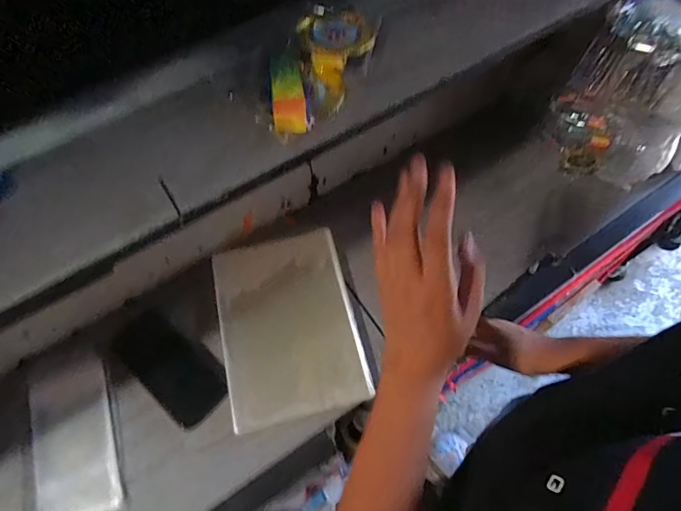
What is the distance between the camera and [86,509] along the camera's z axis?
1.588 feet

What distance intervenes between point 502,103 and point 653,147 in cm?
25.2

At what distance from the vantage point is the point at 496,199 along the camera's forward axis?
73.4 cm

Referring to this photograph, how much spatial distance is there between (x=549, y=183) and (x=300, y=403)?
55.2cm

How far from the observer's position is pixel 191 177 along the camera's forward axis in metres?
0.360

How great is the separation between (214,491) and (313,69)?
51.1 cm

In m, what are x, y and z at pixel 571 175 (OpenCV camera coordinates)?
(0.396, -0.138, 0.700)

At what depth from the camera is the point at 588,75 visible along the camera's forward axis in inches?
23.37

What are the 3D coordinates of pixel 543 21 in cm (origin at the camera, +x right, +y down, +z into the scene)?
(22.4, -25.7, 44.9)

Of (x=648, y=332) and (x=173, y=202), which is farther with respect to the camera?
(x=648, y=332)

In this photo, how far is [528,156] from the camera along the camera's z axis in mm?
707

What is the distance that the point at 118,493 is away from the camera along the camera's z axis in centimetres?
49.7

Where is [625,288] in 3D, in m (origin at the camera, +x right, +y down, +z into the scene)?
(0.996, 0.115, 1.426)

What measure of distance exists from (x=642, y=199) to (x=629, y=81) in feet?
0.705

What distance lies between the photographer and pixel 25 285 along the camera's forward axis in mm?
320

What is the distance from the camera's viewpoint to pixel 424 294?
31.1 cm

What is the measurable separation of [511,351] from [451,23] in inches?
15.48

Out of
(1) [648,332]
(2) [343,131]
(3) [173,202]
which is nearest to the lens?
(3) [173,202]

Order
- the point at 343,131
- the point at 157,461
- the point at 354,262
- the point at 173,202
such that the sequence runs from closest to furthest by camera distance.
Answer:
the point at 173,202 < the point at 343,131 < the point at 157,461 < the point at 354,262

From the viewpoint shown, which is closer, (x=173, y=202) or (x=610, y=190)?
(x=173, y=202)

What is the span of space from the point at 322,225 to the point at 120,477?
0.428m

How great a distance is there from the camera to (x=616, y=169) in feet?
2.121

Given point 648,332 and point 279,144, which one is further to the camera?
point 648,332
